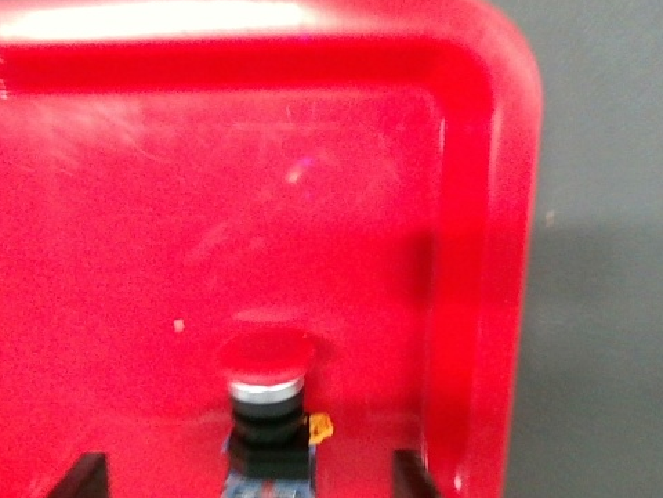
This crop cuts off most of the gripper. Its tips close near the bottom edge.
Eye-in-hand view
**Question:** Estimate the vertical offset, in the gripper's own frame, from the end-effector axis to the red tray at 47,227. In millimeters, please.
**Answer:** up: 82 millimeters

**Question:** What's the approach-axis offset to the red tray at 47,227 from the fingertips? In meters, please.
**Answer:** 0.052 meters

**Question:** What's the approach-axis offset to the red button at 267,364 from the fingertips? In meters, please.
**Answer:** 0.032 meters

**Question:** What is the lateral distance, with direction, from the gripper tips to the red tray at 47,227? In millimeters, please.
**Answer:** left: 83 millimeters

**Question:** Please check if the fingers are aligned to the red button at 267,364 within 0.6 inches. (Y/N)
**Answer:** N

